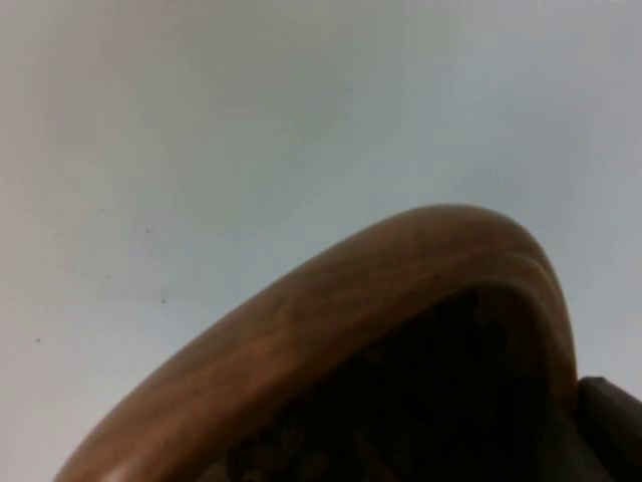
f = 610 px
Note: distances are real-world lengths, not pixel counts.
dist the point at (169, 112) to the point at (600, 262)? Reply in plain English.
roughly 9.6 inches

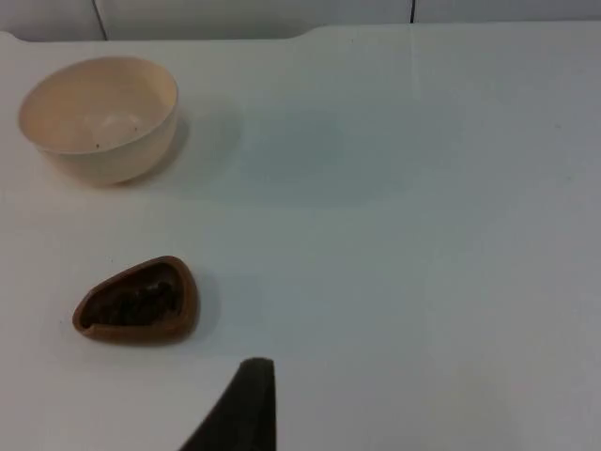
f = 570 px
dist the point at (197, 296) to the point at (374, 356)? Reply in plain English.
roughly 5.8 inches

